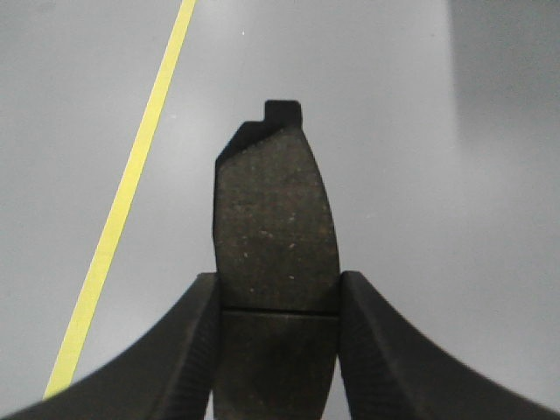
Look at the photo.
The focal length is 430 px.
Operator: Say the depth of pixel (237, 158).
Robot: About 12.9cm.
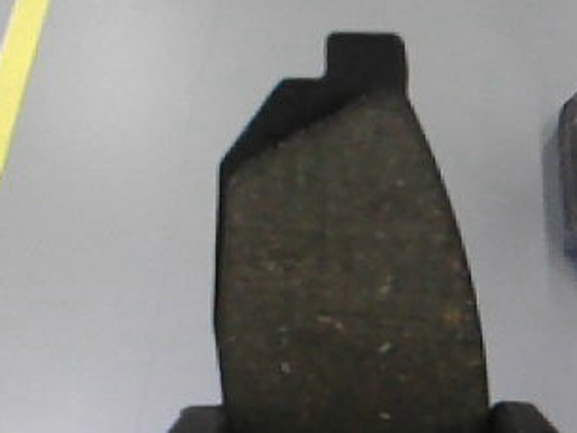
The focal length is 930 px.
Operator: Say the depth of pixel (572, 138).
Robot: About 125.0cm.
